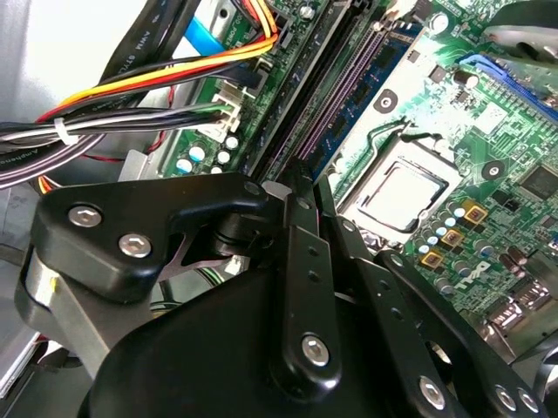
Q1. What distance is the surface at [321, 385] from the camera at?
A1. about 2.4in

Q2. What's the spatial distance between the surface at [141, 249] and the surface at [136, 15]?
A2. about 5.4in

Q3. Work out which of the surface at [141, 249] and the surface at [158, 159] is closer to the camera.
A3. the surface at [141, 249]

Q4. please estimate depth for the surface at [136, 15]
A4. about 6.3in

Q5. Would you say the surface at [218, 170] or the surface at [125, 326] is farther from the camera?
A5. the surface at [218, 170]

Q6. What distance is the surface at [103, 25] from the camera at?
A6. about 6.5in

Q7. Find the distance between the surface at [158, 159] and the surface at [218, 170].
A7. about 1.6in

